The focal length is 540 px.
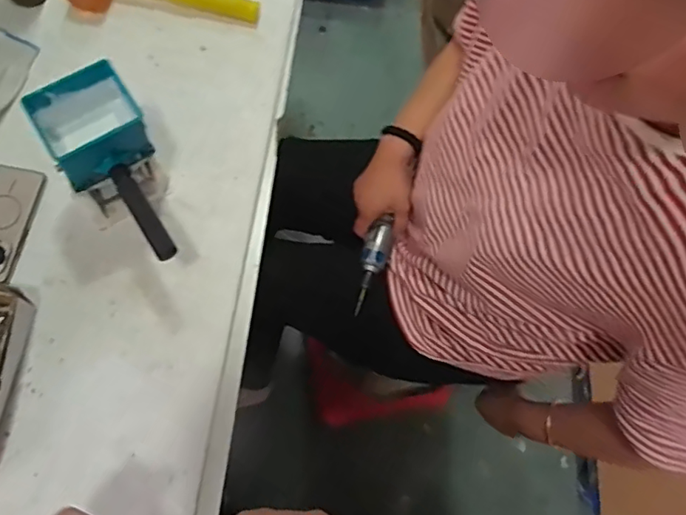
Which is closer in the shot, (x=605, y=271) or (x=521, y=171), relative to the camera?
(x=605, y=271)

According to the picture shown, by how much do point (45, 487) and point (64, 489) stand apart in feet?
0.07

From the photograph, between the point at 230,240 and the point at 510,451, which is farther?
the point at 510,451

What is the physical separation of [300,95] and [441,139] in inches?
53.18

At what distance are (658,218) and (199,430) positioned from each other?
1.732 feet

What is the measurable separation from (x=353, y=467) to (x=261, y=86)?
1.12 m

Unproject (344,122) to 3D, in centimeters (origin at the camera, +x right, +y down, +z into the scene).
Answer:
(-0.1, -49.0, 197.9)

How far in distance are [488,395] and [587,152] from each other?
1.620 ft

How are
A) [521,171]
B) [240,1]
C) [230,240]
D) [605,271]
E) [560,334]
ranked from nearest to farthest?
[605,271] → [521,171] → [560,334] → [230,240] → [240,1]

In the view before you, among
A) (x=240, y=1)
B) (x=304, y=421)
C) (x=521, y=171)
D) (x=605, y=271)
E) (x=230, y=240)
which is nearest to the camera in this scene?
(x=605, y=271)

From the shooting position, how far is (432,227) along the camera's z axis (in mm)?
695

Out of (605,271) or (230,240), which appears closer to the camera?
(605,271)

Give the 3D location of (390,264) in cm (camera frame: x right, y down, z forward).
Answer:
(6.7, 1.0, 80.2)

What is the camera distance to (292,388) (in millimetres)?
1498

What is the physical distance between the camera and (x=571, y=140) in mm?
518

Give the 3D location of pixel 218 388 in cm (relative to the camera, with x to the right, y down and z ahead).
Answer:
(-15.9, 16.6, 67.4)

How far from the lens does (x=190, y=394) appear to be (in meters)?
0.66

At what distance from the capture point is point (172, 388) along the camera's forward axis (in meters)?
0.67

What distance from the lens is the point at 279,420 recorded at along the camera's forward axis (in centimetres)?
148.6

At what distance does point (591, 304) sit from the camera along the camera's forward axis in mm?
543

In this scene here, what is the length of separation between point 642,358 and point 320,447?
1.14m

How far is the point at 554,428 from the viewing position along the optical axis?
2.470 feet

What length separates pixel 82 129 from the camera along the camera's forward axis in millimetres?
637
